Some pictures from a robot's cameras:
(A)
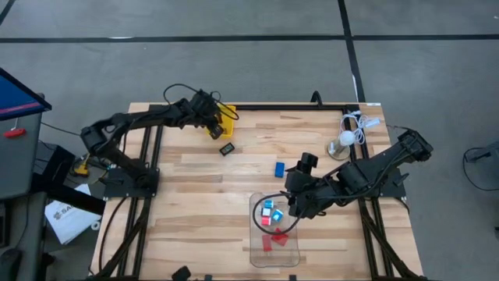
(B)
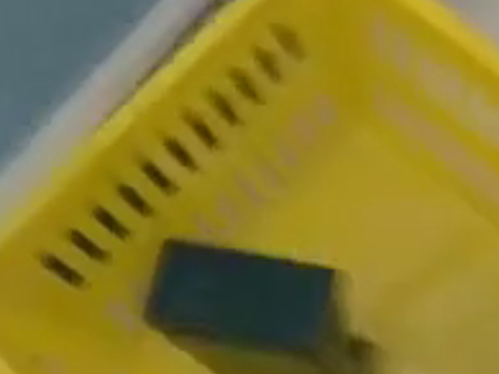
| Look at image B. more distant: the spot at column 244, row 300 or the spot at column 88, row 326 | The spot at column 88, row 326. |
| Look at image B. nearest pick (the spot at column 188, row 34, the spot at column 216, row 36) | The spot at column 216, row 36. |
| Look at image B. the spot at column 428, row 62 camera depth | 178 mm. |
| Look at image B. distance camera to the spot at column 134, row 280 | 201 mm. |
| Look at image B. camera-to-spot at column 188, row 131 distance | 189 mm. |
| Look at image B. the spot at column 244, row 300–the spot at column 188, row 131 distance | 55 mm. |
